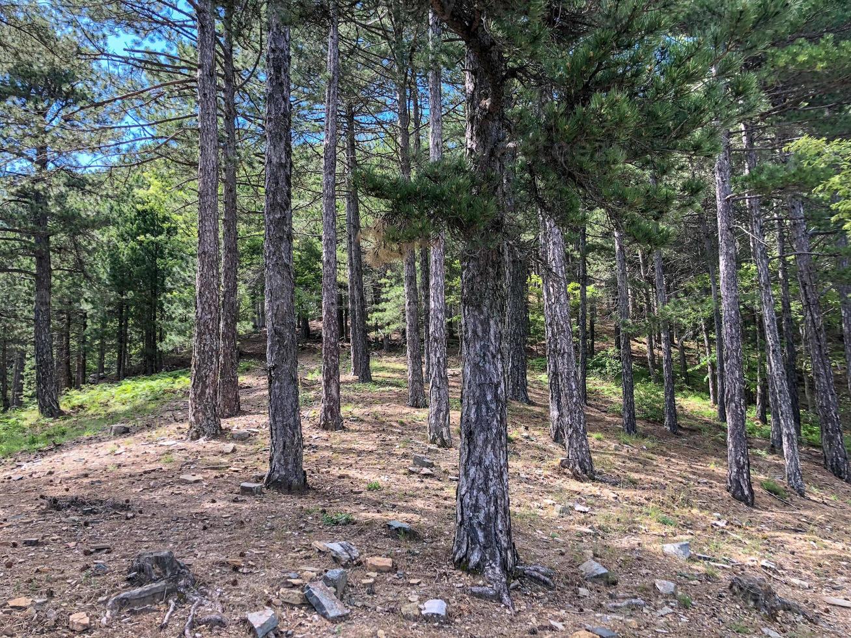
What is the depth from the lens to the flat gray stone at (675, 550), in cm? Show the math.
Opposite edges: (663, 552), (691, 549)
Actual size parallel to the image plane ≈ 37.3 cm
Apparent size = sqrt((691 - 663)^2 + (552 - 549)^2) = 28 px
Focal length ≈ 450 px
Depth = focal length * actual size / apparent size = 450 * 37.3 / 28 = 599.5 cm
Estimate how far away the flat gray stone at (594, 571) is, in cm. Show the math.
Opposite edges: (579, 570), (608, 570)
Actual size parallel to the image plane ≈ 31.5 cm
Apparent size = 608 - 579 = 29 px
Depth = focal length * actual size / apparent size = 450 * 31.5 / 29 = 488.8 cm
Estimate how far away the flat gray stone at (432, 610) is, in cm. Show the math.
Opposite edges: (420, 610), (446, 610)
Actual size parallel to the image plane ≈ 22.2 cm
Apparent size = 446 - 420 = 26 px
Depth = focal length * actual size / apparent size = 450 * 22.2 / 26 = 384.2 cm
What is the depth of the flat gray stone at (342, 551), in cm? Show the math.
Opposite edges: (327, 552), (359, 552)
Actual size parallel to the image plane ≈ 31.4 cm
Apparent size = 359 - 327 = 32 px
Depth = focal length * actual size / apparent size = 450 * 31.4 / 32 = 441.6 cm
